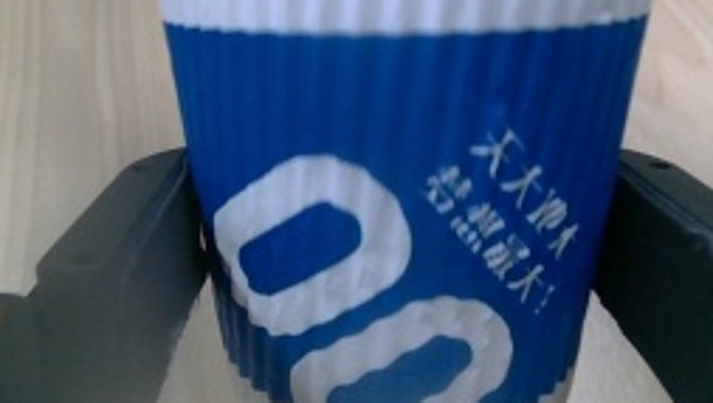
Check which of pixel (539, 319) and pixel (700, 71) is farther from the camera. pixel (700, 71)
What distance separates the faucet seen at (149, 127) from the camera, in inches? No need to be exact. Faucet not visible
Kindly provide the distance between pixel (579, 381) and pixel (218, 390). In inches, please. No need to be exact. 3
